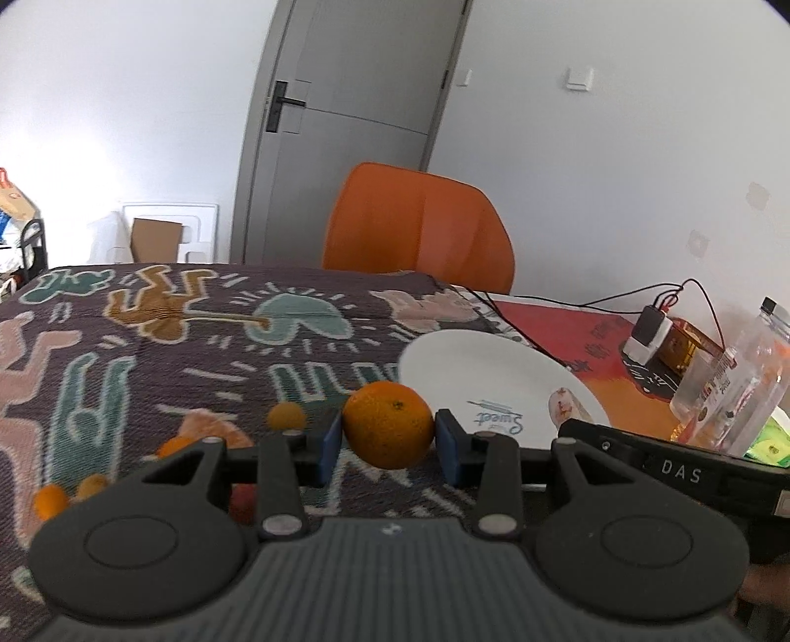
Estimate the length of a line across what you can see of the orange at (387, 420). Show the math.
Physical span ≈ 3.4 cm
Edges: (383, 381), (393, 468)
Span in pixels = √((393 − 383)² + (468 − 381)²) = 88 px
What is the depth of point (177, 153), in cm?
126.0
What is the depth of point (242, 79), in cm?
119.6
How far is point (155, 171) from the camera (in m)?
1.256
